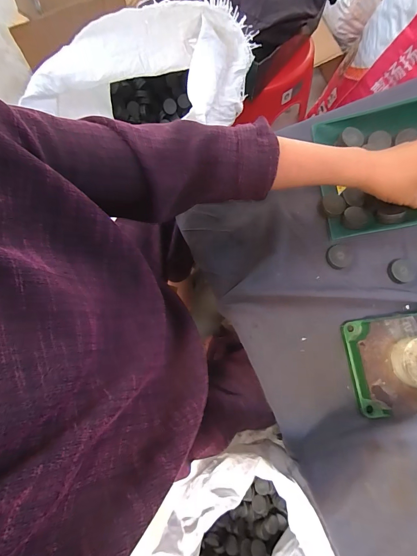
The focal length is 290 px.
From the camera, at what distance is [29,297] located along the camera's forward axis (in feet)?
0.624

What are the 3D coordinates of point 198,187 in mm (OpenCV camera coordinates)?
(-10, -100, 315)

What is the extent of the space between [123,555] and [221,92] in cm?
53.1

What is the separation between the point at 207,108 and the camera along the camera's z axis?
1.378ft

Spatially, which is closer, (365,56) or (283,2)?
(283,2)

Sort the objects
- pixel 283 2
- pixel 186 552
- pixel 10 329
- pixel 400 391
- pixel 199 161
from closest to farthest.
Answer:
pixel 10 329, pixel 199 161, pixel 400 391, pixel 186 552, pixel 283 2

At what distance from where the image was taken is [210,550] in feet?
2.134

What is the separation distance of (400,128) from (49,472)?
54.3cm

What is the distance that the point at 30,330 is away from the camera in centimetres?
18.8

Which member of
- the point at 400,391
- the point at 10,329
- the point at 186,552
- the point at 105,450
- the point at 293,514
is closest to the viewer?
the point at 10,329

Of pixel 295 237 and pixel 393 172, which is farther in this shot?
pixel 295 237

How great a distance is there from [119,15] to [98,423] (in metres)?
0.556

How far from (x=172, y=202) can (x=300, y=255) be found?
7.72 inches

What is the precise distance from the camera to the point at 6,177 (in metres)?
0.198

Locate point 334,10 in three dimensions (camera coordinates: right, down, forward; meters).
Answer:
(0.410, -0.867, 0.914)

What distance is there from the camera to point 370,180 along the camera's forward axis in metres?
0.329

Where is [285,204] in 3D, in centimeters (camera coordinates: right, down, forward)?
(11.3, -10.7, 41.7)

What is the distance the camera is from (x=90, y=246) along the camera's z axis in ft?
0.849

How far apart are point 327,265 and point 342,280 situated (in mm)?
28

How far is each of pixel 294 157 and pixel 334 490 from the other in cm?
39.0

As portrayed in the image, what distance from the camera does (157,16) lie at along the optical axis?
1.449ft

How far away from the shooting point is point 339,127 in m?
0.421

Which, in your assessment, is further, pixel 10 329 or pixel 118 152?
pixel 118 152
